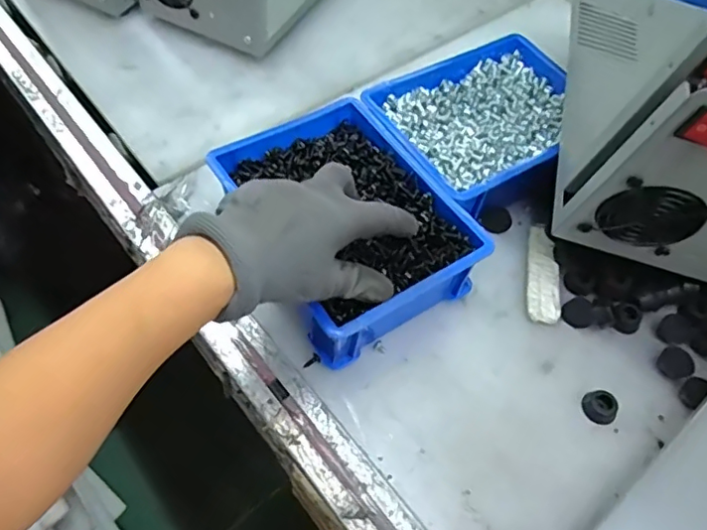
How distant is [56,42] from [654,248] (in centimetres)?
63.6

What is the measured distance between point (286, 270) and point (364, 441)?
0.147 meters

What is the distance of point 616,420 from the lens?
0.406 meters

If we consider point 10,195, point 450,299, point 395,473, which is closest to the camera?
point 395,473

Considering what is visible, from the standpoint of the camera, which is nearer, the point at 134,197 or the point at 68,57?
the point at 134,197

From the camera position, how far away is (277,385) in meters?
0.405

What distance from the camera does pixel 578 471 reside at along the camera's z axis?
1.275 ft

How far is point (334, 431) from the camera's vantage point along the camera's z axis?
389 mm

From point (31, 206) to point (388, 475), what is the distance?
3.284 ft

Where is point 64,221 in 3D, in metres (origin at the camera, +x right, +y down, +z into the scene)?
(-0.593, -0.089, 1.141)

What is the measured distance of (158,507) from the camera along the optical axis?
990mm

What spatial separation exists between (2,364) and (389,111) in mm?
355

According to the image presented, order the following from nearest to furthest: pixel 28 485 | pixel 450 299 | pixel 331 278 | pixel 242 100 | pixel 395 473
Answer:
pixel 28 485 → pixel 331 278 → pixel 395 473 → pixel 450 299 → pixel 242 100

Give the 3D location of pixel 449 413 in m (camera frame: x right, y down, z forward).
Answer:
(0.070, 0.109, 0.408)

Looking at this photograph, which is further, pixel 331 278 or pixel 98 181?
pixel 98 181

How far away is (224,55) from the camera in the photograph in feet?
2.008

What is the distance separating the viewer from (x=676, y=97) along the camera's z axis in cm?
29.9

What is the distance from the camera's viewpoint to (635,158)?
33.7 centimetres

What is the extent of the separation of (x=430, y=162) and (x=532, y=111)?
0.438 feet

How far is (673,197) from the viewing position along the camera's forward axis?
0.362 meters

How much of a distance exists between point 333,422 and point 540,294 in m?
0.196

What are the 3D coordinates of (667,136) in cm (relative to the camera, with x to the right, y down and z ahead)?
(17.7, -7.2, 31.4)

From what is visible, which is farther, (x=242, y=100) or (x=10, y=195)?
(x=10, y=195)
